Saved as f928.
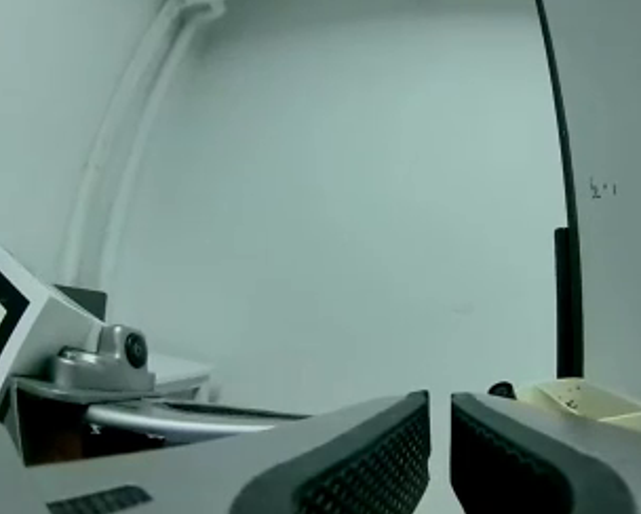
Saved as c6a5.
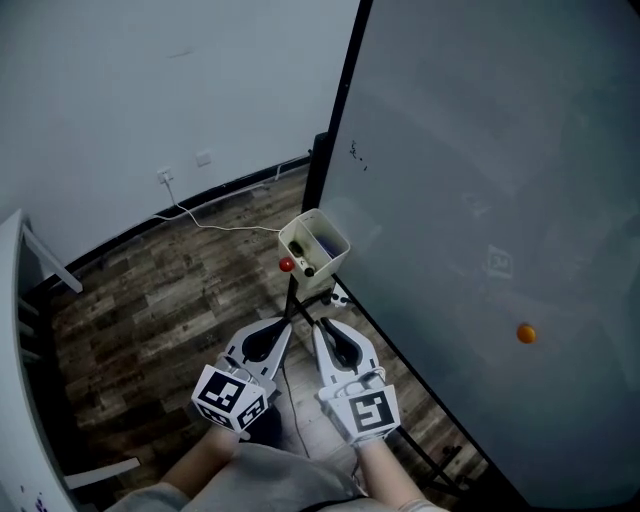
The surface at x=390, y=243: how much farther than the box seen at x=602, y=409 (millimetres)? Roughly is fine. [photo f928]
around 1195mm

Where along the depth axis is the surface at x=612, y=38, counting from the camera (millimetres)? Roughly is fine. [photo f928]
around 169mm

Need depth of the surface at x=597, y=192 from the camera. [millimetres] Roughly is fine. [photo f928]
around 221mm

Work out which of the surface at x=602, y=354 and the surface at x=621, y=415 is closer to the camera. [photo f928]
the surface at x=621, y=415

